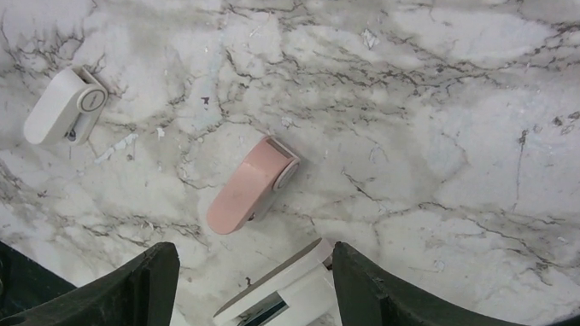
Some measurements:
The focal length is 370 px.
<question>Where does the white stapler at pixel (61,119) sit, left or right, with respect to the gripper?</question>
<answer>Should be left.</answer>
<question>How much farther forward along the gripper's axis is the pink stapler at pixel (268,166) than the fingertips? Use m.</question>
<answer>That'd be 0.08 m.</answer>
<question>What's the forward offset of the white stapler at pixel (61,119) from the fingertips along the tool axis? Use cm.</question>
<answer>Still 14 cm.</answer>
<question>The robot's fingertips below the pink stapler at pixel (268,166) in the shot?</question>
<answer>Yes.</answer>
